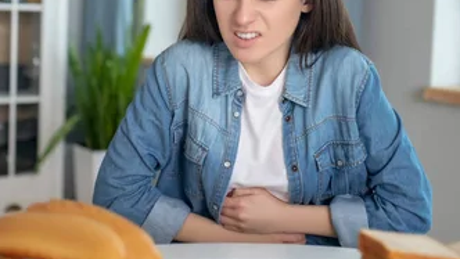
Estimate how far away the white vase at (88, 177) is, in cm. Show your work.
Endpoints: (89, 148), (77, 200)
Physical size ≈ 24.3 cm
Size in pixels = sqrt((89 - 77)^2 + (200 - 148)^2) = 53 px
Focal length ≈ 790 px
Depth = focal length * physical size / size in pixels = 790 * 24.3 / 53 = 362.2 cm
